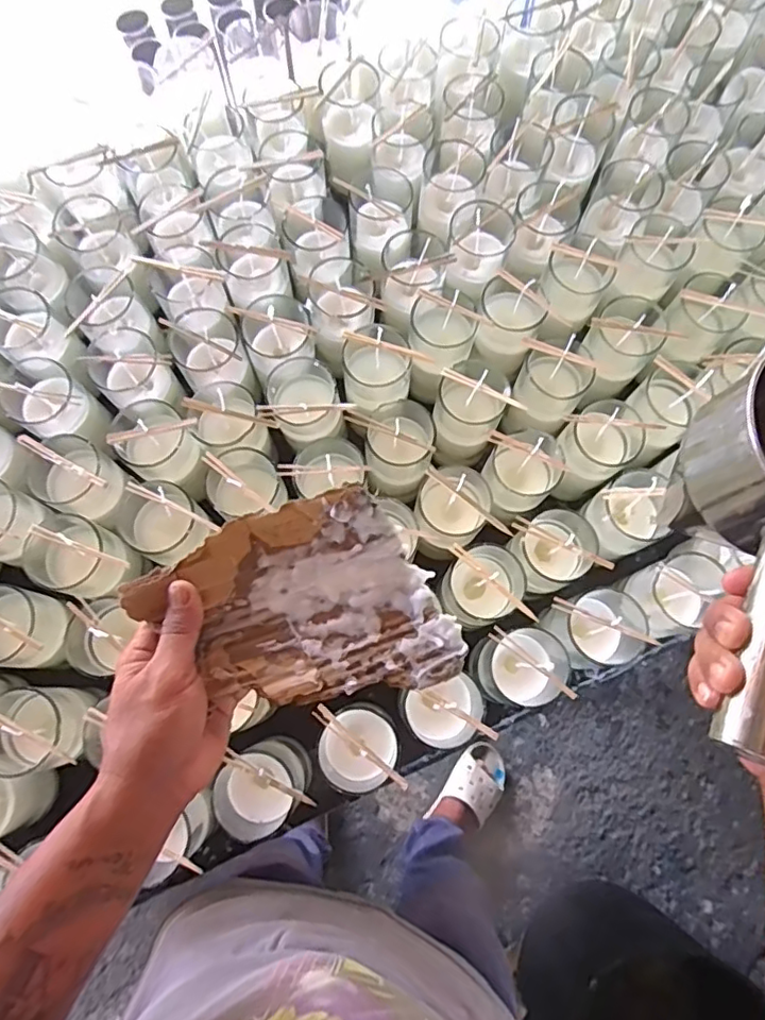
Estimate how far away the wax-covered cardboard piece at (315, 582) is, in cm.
37.1
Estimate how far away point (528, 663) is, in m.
0.522
